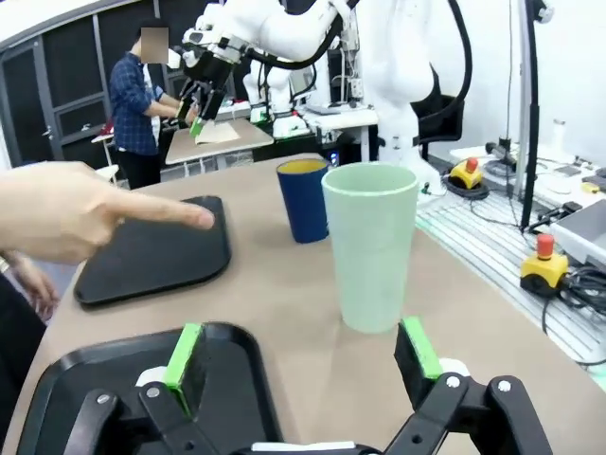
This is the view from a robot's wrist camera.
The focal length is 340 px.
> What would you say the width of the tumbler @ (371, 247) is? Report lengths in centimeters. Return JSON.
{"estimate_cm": 7.3}
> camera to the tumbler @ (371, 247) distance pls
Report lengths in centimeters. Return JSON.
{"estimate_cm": 29.2}
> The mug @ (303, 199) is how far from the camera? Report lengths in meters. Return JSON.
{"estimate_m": 0.498}
